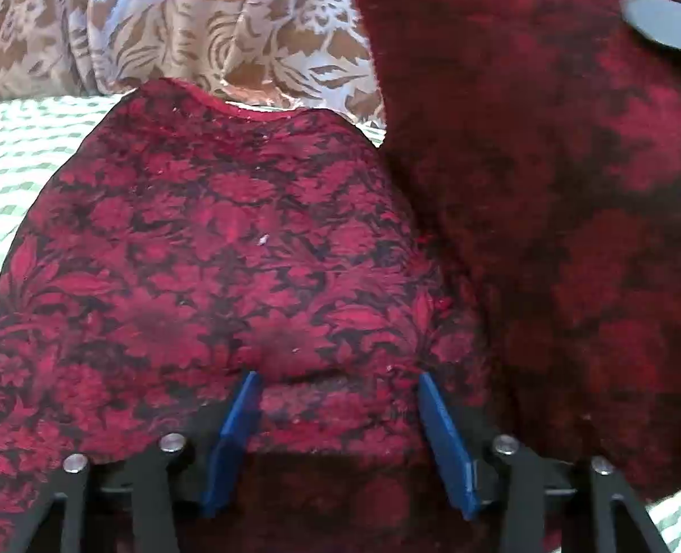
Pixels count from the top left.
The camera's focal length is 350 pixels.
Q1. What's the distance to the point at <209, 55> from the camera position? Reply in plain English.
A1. The z-distance from the camera to the point at <209, 55> is 34.8 centimeters.

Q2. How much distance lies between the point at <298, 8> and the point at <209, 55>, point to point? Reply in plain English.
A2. The estimated distance from the point at <209, 55> to the point at <298, 8> is 12.3 centimeters.

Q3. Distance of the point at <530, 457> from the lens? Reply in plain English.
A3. Seen from the camera, the point at <530, 457> lies at a depth of 6.4 centimeters.

